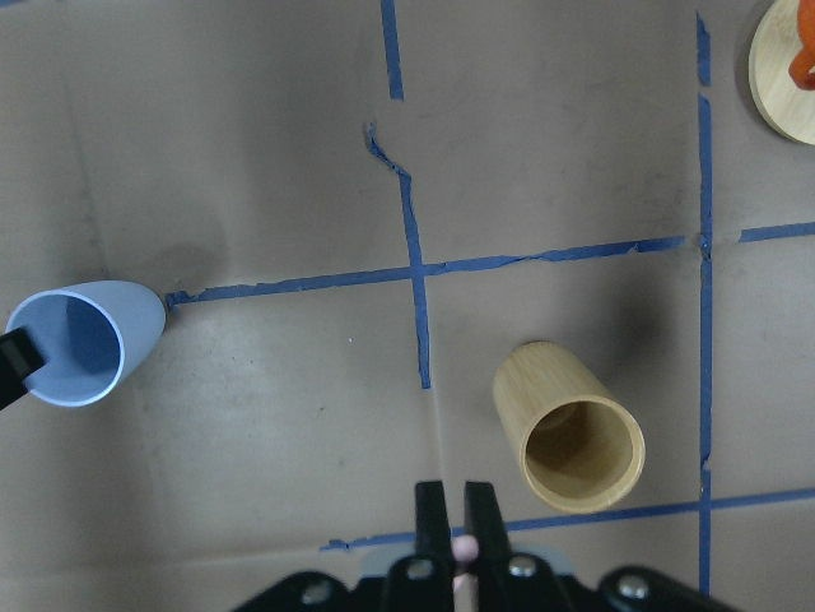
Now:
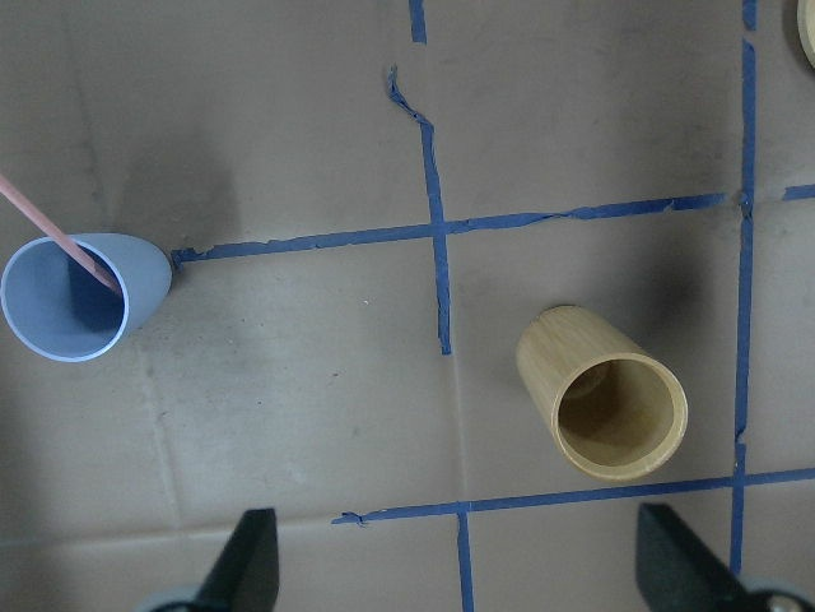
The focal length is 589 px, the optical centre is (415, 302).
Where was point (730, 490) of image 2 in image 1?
[697, 514]
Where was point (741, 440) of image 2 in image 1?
[706, 467]
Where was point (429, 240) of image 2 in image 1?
[409, 281]
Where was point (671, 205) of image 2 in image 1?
[635, 248]
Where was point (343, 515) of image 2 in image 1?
[330, 543]
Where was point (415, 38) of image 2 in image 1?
[393, 96]
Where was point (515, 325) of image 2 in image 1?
[490, 361]
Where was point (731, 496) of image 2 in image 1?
[698, 520]
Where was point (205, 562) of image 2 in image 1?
[199, 589]
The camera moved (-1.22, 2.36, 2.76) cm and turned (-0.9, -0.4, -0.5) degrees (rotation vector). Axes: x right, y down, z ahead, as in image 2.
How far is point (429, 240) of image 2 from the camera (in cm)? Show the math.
In image 1: (409, 281)
Lens distortion: small
With the camera's turn undone = (409, 281) rotated by (0.9, 0.4, 0.5) degrees = (413, 272)
Disparity in y = 272 - 240 = 32 px
Pixels from centre = 272 - 302 = -30 px
Depth = (focal length × move down - pixels from centre × move ahead) / disparity = (589 × 2.36 - (-30) × 2.76) / 32 = (1390.04 - (-82.8)) / 32 = 1472.84 / 32 = 46.0 cm
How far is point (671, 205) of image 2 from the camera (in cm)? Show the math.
In image 1: (635, 248)
Lens distortion: small
With the camera's turn undone = (635, 248) rotated by (0.9, 0.4, 0.5) degrees = (641, 240)
Disparity in y = 240 - 205 = 35 px
Pixels from centre = 240 - 302 = -62 px
Depth = (focal length × move down - pixels from centre × move ahead) / disparity = (589 × 2.36 - (-62) × 2.76) / 35 = (1390.04 - (-171.12)) / 35 = 1561.16 / 35 = 44.6 cm
